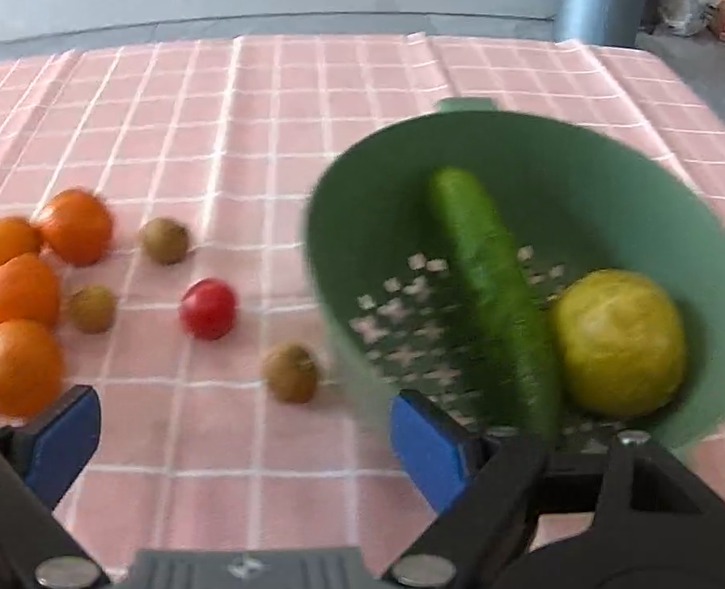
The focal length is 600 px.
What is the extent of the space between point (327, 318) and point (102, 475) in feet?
0.405

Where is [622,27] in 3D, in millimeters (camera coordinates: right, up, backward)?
(687, 646, -1328)

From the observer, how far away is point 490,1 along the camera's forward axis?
1.586 metres

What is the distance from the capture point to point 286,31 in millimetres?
1484

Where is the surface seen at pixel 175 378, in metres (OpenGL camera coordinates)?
(-0.085, -0.039, -0.266)

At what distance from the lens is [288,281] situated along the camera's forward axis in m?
0.312

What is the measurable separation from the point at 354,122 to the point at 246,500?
0.286 metres

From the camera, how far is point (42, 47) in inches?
56.94

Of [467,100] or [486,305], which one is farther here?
[467,100]

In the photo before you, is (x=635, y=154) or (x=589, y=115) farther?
(x=589, y=115)

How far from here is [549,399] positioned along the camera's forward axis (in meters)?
0.230

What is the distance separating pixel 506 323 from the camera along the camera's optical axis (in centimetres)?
24.0

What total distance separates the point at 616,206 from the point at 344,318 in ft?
0.489

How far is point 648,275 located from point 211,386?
21.7 centimetres

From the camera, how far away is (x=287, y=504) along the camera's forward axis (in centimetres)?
22.9

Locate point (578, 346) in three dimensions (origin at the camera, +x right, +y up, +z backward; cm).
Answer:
(8.9, -2.2, -23.6)

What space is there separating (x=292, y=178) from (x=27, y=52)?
1.509 meters

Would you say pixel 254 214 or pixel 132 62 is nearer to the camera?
pixel 254 214

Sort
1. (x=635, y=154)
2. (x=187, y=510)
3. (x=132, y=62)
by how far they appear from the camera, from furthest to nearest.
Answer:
(x=132, y=62) > (x=635, y=154) > (x=187, y=510)

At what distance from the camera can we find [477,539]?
6.9 cm

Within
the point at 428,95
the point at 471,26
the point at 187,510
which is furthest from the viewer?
the point at 471,26

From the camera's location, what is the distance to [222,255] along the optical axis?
32.2 cm

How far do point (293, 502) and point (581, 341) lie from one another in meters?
0.131
